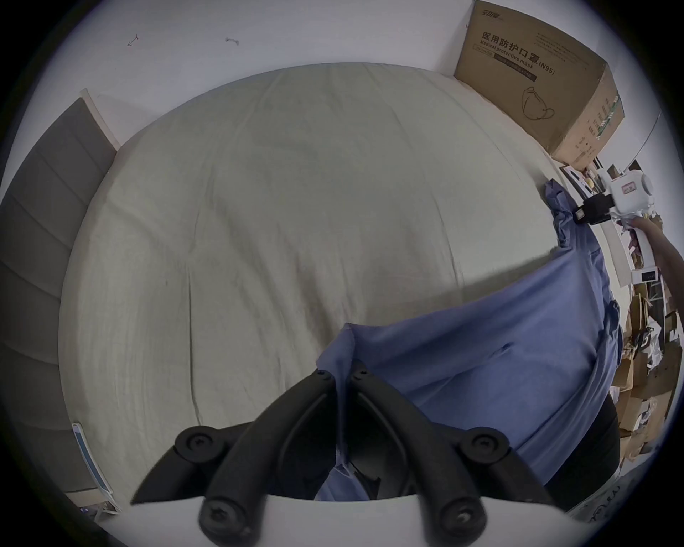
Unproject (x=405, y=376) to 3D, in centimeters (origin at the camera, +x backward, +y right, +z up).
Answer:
(-13.8, 4.8, -7.9)

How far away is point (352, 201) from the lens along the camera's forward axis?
19.7cm

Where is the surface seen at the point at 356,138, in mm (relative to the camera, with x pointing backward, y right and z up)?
(-240, 19, 189)

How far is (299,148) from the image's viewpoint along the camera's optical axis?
229 millimetres

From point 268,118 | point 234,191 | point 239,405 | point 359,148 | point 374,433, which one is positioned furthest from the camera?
point 268,118

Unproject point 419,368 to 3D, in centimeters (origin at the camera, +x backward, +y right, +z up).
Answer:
(-14.1, 6.0, -7.4)

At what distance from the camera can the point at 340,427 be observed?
82 mm

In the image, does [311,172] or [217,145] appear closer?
[311,172]

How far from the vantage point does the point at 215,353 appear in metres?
0.143

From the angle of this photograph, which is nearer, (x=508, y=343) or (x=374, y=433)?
(x=374, y=433)

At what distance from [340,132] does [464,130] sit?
25.6 cm

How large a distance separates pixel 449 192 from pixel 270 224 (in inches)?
8.12

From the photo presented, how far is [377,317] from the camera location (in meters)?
0.157

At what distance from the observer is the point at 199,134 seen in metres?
0.264

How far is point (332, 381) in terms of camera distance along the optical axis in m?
0.083

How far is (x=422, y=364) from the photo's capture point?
5.61 inches

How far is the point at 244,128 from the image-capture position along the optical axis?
0.258 m

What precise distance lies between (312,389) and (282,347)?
3.15 inches

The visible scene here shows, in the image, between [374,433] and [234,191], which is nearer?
[374,433]

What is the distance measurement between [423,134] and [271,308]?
0.326 meters

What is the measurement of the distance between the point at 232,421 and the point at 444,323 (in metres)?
0.194

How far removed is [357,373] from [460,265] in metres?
0.151

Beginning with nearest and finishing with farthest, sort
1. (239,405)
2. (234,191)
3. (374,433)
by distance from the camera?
(374,433), (239,405), (234,191)
